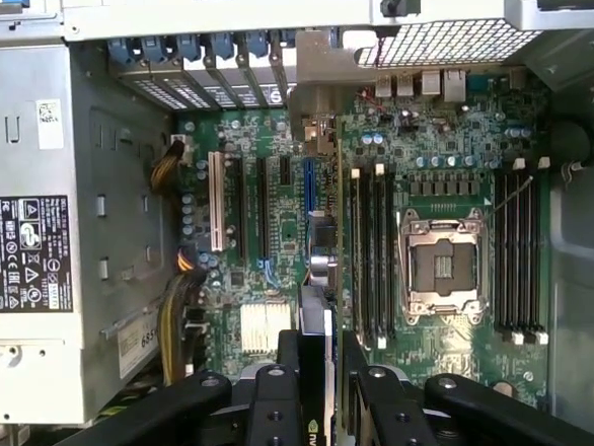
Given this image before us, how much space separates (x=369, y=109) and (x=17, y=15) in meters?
0.247

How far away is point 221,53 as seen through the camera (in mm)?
232

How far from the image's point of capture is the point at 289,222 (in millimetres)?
353

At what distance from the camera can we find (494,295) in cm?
35.0

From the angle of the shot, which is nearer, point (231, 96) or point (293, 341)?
point (293, 341)

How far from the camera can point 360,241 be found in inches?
13.76

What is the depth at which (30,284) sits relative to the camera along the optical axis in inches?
8.52

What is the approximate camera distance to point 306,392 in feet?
0.464

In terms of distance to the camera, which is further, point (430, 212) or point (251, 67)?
point (430, 212)

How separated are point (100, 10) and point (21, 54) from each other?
5.0 cm

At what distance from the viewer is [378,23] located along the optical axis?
0.651 feet

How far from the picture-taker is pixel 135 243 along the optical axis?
0.283m

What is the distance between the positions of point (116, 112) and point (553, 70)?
0.966 feet

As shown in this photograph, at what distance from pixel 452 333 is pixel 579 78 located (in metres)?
0.219

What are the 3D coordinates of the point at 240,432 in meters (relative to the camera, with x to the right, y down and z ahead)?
(-0.015, 0.054, 0.103)

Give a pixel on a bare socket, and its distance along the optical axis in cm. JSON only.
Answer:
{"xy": [443, 266], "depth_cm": 35.0}

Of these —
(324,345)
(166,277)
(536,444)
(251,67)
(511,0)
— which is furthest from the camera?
(166,277)

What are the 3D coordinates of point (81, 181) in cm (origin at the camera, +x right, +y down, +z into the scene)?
(-11.9, -2.3, 21.8)
